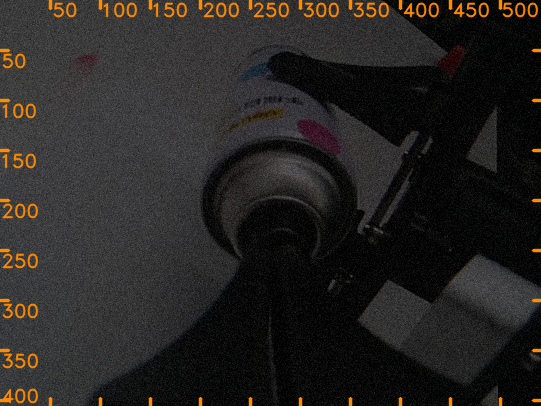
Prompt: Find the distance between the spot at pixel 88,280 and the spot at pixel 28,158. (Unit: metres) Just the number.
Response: 0.086

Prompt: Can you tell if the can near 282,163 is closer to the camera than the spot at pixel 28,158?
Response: Yes

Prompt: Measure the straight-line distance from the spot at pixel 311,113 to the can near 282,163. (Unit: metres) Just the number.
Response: 0.031

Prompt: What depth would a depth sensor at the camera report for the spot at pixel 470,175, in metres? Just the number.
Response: 0.186

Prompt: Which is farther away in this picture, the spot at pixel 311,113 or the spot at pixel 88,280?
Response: spot at pixel 88,280

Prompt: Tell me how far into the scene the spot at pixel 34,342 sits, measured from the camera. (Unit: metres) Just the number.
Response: 0.236

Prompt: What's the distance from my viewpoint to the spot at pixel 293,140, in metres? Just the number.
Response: 0.145

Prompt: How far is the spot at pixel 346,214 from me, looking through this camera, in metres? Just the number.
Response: 0.155

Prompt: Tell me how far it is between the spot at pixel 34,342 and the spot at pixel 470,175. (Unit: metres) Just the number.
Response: 0.219

